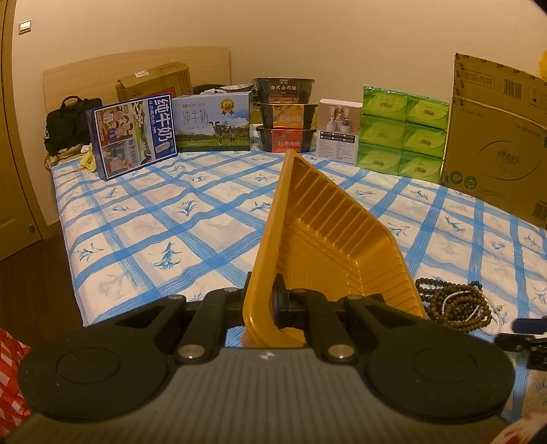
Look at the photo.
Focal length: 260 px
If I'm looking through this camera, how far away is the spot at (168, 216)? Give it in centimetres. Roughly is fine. Approximately 48 centimetres
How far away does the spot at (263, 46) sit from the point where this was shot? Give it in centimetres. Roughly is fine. Approximately 149 centimetres
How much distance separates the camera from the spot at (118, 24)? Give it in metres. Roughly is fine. Approximately 1.04 metres
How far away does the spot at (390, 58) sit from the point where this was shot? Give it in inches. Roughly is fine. Approximately 41 inches
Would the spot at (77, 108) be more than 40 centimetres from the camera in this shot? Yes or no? Yes
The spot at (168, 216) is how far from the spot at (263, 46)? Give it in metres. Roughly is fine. Approximately 1.56 metres
